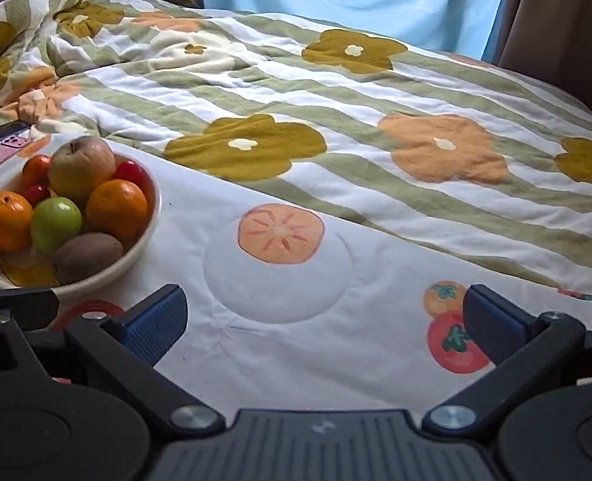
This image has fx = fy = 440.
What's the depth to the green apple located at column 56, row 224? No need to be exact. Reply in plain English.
Looking through the camera, the green apple located at column 56, row 224 is about 35 centimetres away.
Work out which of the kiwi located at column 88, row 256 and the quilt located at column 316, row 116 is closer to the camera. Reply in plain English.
When the kiwi located at column 88, row 256 and the quilt located at column 316, row 116 are compared by distance to the camera, the closer is the kiwi.
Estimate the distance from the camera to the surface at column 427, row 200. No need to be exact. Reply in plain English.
Looking through the camera, the surface at column 427, row 200 is about 75 centimetres away.
